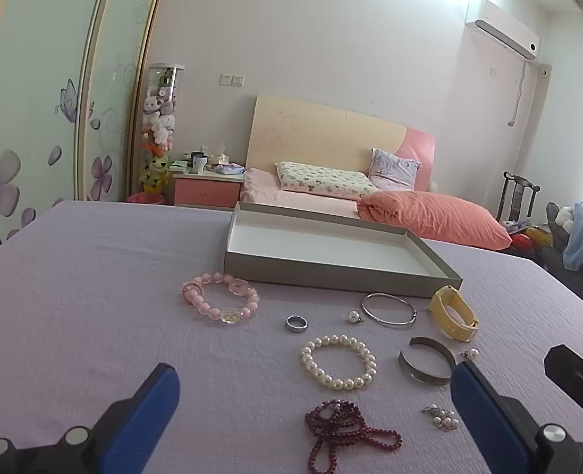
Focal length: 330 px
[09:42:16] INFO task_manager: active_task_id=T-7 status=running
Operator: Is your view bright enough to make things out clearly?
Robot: Yes, the scene is evenly and brightly lit, and things are easy to make out.
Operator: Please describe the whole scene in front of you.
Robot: In front of me is a pale purple-grey surface with beaded strands, bangles, a ring and small pearl-like pieces on it, and an empty tray with a white inside and grey rim behind them. Further back there is a bed with pink and patterned pillows, a reddish bedside cabinet and a tall clear case of soft toys. An air conditioner hangs high on the wall, and parts of the gripper show at the edges of my view.
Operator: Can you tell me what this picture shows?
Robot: It shows bracelets and other small jewellery spread over a pale purple-grey surface beside an empty tray, with a bedroom behind.
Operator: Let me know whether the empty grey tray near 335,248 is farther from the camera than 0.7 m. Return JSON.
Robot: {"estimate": false}
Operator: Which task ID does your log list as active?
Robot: The log lists the active task ID as T-7.
